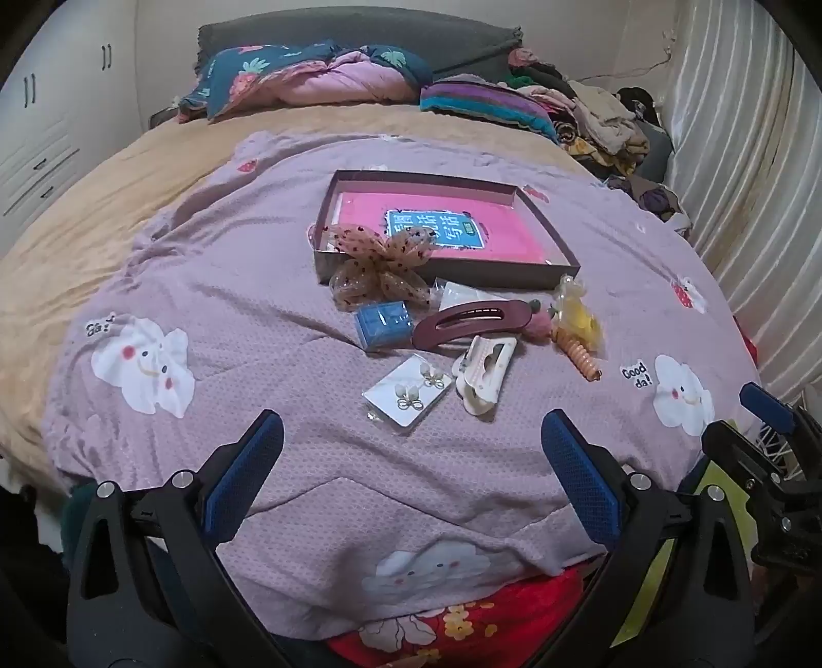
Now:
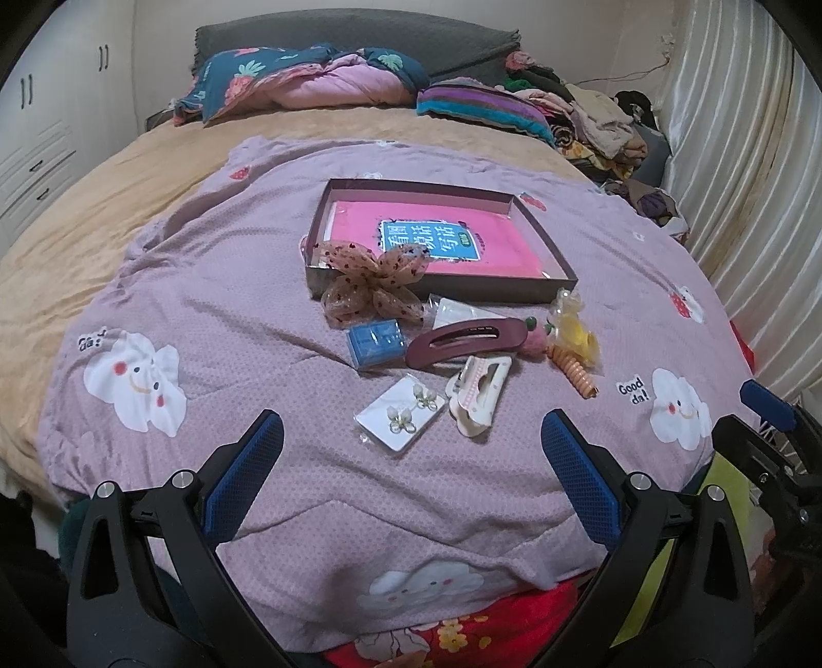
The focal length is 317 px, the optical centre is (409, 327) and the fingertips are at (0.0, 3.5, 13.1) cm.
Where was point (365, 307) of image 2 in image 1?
[372, 290]
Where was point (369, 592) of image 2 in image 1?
[375, 574]
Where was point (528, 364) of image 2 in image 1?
[533, 346]
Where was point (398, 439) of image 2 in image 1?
[406, 415]
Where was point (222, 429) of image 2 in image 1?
[230, 409]
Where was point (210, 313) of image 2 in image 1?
[219, 296]
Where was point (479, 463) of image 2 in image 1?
[485, 440]
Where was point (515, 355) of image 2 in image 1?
[519, 336]
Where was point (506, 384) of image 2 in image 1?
[512, 365]
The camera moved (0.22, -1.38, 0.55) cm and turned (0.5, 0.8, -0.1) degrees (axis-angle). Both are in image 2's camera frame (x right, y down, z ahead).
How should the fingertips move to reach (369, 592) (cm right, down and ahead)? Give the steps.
In image 1: (375, 574)
Lens distortion: too large to triangulate
Depth ~ 17.1 cm
Right of the camera ~ -3.0 cm
Down from the camera ~ 19.5 cm
From the fingertips = (right, down, depth) - fingertips = (-3.0, 19.5, 17.1) - (0.0, 3.5, 13.1) = (-3.0, 16.0, 4.0) cm
Between the fingers? no
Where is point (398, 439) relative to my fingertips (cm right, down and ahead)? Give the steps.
In image 1: (406, 415)
Lens distortion: too large to triangulate
Depth ~ 20.9 cm
Right of the camera ~ -0.8 cm
Down from the camera ~ 7.7 cm
From the fingertips = (right, down, depth) - fingertips = (-0.8, 7.7, 20.9) - (0.0, 3.5, 13.1) = (-0.8, 4.2, 7.8) cm
Between the fingers? no
